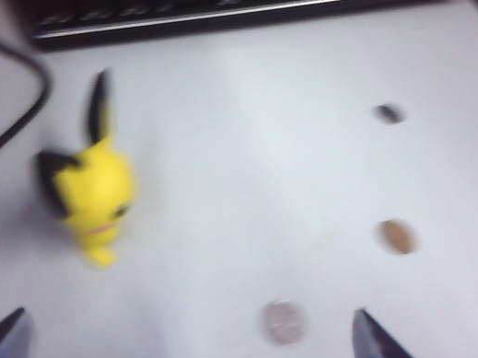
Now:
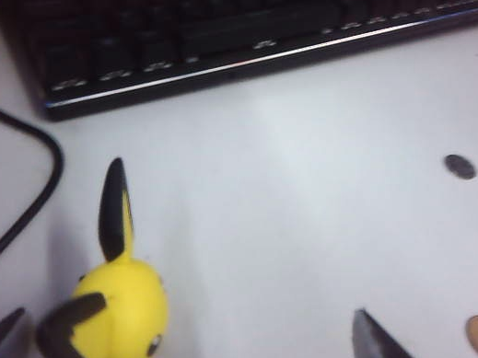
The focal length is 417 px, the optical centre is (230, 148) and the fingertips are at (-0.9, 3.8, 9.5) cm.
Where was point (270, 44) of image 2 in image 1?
[232, 2]
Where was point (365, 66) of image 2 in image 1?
[317, 30]
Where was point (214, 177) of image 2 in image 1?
[181, 108]
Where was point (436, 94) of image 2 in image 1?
[376, 57]
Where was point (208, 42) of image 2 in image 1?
out of view
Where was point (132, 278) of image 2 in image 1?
[107, 156]
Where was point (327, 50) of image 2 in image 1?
[284, 12]
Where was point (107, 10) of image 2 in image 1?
out of view
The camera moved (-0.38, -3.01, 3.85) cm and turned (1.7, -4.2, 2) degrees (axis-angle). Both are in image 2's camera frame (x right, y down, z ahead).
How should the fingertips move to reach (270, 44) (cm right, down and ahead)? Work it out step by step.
Same point in image 1: (232, 2)
Lens distortion: small
Without the rotation = (232, 2) rotated by (-1.7, 4.2, -2) degrees = (258, 15)
Disparity in y = 15 - 44 = -29 px
Pixels from centre = 15 - 148 = -133 px
Depth = (focal length * move down - pixels from centre * move ahead) / disparity = (417 * (-3.01) - (-133) * 3.85) / (-29) = (-1255.17 - (-512.05)) / (-29) = -743.12 / (-29) = 25.6 cm
Right of the camera = (x - centre x) * depth / focal length = (270 - 230) * 25.6 / 417 = 2.5 cm
Down from the camera = (y - centre y) * depth / focal length = (44 - 148) * 25.6 / 417 = -6.4 cm
Offset = (right, down, depth) - fingertips = (2.5, -6.4, 25.6) - (-0.9, 3.8, 9.5) = (3.4, -10.2, 16.1) cm
Between the fingers? no
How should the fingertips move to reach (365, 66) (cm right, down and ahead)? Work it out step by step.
Same point in image 1: (317, 30)
Lens distortion: small
Without the rotation = (317, 30) rotated by (-1.7, 4.2, -2) degrees = (345, 38)
Disparity in y = 38 - 66 = -28 px
Pixels from centre = 38 - 148 = -110 px
Depth = (focal length * move down - pixels from centre * move ahead) / disparity = (417 * (-3.01) - (-110) * 3.85) / (-28) = (-1255.17 - (-423.5)) / (-28) = -831.67 / (-28) = 29.7 cm
Right of the camera = (x - centre x) * depth / focal length = (365 - 230) * 29.7 / 417 = 9.6 cm
Down from the camera = (y - centre y) * depth / focal length = (66 - 148) * 29.7 / 417 = -5.8 cm
Offset = (right, down, depth) - fingertips = (9.6, -5.8, 29.7) - (-0.9, 3.8, 9.5) = (10.5, -9.6, 20.2) cm
Between the fingers? no
